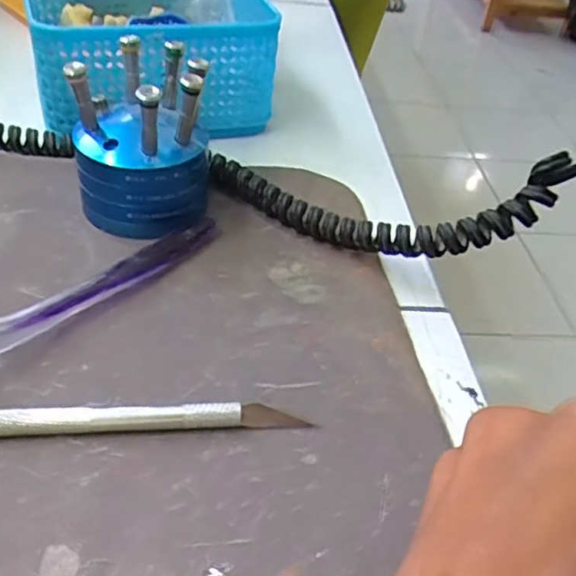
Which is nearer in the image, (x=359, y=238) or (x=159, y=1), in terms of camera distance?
(x=359, y=238)

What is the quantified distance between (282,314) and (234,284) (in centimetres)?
2.6

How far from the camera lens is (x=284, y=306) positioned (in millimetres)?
251

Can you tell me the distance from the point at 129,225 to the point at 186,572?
0.499 ft

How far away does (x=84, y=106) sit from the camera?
253 millimetres

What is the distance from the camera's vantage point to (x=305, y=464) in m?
0.196

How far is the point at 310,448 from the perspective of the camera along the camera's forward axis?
7.90 inches

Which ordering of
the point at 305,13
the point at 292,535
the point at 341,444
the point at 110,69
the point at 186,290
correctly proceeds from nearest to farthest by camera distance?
the point at 292,535
the point at 341,444
the point at 186,290
the point at 110,69
the point at 305,13

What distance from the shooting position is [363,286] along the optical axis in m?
0.266

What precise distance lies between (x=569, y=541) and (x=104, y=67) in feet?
0.952

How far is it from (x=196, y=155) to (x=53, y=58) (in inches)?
3.82

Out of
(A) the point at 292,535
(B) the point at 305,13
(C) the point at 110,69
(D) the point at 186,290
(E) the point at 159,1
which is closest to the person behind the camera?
(A) the point at 292,535

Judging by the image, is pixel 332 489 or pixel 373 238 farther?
pixel 373 238

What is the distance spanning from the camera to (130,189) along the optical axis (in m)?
0.256

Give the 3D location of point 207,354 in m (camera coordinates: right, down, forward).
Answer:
(-0.030, 0.025, 0.228)

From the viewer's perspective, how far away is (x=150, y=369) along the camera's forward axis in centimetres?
21.8

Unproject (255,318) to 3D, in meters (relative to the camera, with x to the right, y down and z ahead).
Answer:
(-0.013, 0.012, 0.243)

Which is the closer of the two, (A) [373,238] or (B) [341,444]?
(B) [341,444]

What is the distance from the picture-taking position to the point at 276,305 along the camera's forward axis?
25.1 centimetres

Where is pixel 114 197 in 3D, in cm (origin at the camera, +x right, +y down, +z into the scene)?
(-7.4, -3.8, 26.0)

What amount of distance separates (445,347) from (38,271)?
6.67 inches

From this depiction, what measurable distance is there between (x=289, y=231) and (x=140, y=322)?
0.087 metres

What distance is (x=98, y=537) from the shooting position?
171 millimetres
